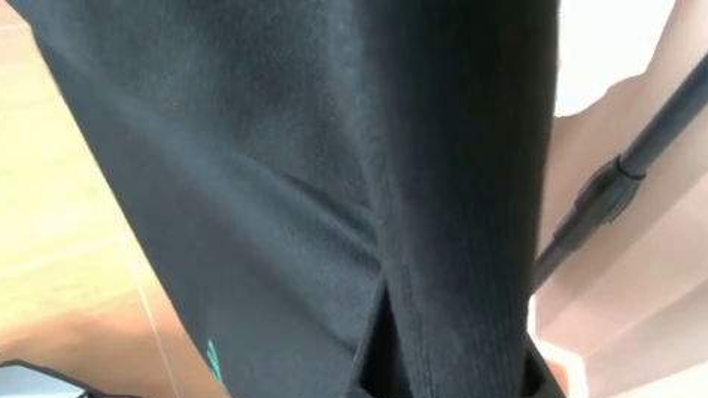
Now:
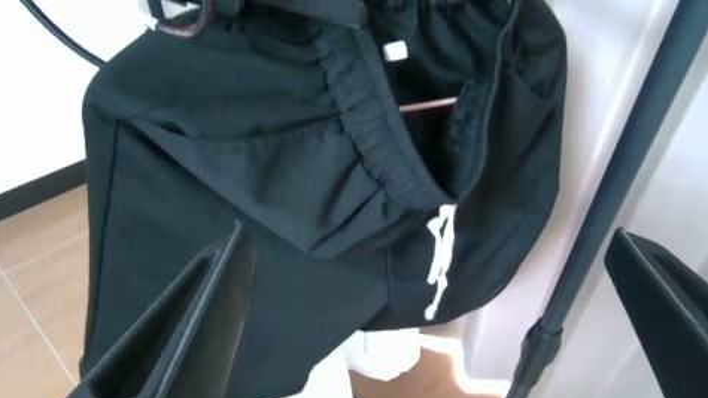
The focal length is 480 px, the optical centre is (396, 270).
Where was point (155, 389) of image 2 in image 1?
on the gripper
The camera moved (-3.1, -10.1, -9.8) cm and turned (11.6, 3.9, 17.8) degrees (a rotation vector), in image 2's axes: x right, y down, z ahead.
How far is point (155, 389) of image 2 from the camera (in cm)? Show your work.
Match in image 1: it moves with the camera, so can't triangulate
Depth: about 8.9 cm
